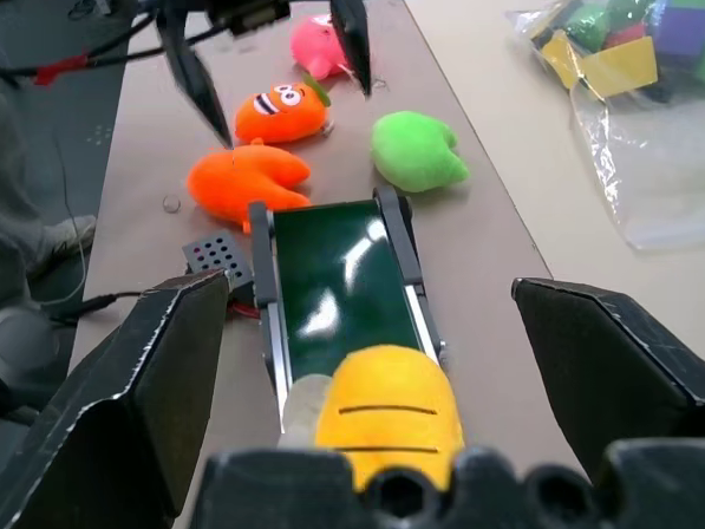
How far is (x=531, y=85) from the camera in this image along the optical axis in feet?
1.808

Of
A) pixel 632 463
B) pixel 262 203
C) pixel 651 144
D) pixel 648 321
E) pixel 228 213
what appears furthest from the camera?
pixel 651 144

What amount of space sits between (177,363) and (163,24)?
9.80 inches

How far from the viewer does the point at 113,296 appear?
341 mm

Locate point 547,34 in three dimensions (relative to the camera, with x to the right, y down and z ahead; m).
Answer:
(0.224, -0.265, 0.543)

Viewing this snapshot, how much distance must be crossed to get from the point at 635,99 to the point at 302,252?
1.365 feet

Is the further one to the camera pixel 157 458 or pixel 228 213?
pixel 228 213

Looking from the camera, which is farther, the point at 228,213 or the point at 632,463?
the point at 228,213

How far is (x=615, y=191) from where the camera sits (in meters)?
0.445

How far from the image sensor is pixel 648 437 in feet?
0.213

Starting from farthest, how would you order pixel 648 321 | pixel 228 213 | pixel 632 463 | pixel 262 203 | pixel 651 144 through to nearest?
pixel 651 144 → pixel 228 213 → pixel 262 203 → pixel 648 321 → pixel 632 463

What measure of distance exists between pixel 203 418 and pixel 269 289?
216 millimetres

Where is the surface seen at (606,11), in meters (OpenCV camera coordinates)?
(0.280, -0.279, 0.521)

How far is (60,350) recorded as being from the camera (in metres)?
0.393

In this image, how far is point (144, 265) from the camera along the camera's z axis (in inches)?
15.08

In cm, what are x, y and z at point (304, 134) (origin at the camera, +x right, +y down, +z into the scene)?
(-4.8, -12.9, 46.2)

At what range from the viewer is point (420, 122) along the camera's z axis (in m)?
0.428

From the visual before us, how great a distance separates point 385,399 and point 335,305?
0.334 feet

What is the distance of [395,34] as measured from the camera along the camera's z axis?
613 mm

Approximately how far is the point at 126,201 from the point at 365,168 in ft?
0.737

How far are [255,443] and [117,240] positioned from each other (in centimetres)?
21.7

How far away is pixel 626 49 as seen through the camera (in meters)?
0.493
